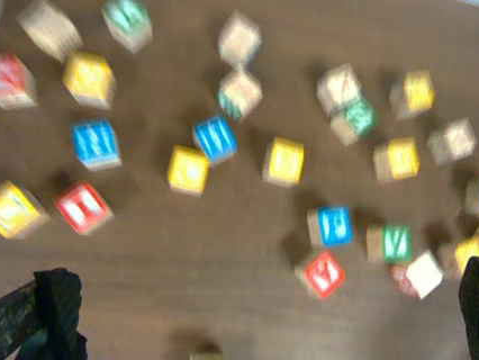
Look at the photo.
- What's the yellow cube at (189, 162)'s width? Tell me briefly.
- Edge to edge, the yellow cube at (189, 162) spans 3.2 cm.
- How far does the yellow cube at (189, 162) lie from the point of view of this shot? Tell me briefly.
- Looking through the camera, the yellow cube at (189, 162) is about 32.8 cm away.
